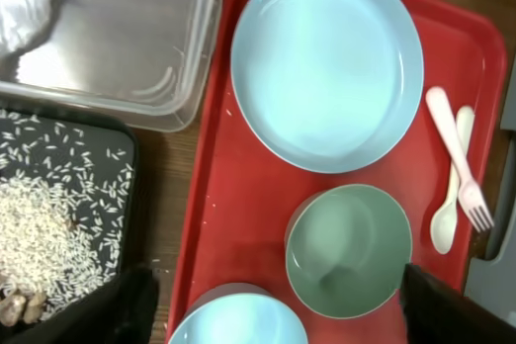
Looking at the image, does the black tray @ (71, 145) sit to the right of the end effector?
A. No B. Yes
A

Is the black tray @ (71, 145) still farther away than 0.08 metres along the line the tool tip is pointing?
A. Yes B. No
A

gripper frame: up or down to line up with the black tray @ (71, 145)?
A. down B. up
A

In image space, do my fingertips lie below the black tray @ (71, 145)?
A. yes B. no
A

